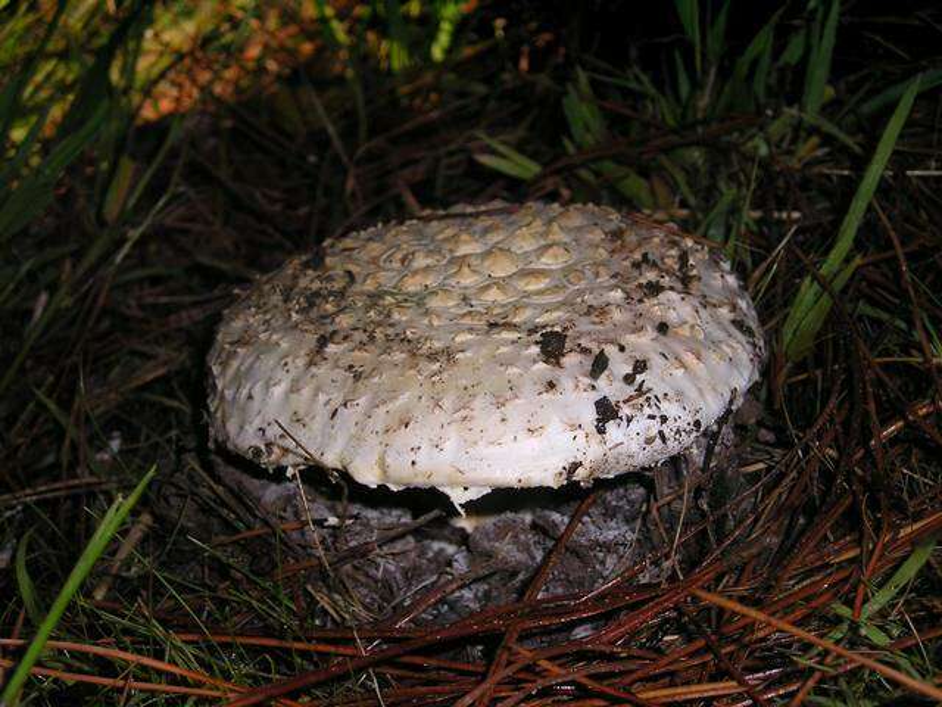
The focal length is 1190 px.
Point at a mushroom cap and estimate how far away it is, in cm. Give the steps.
Location: (487, 349)
Endpoints: (214, 376), (757, 327)
Span in pixels = sqrt((757 - 214)**2 + (376 - 327)**2) = 545 px
Real span ~ 12.0 cm
Distance from the camera = focal length * real span / span in pixels = 1190 * 12.0 / 545 = 26.2 cm
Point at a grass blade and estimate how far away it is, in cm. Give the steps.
Location: (847, 236)
Endpoints: (788, 357), (917, 77)
Span in pixels = sqrt((917 - 788)**2 + (357 - 77)**2) = 308 px
Real span ~ 8.0 cm
Distance from the camera = focal length * real span / span in pixels = 1190 * 8.0 / 308 = 30.9 cm
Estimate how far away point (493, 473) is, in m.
0.242
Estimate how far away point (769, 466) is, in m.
0.300
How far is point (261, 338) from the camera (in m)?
0.279
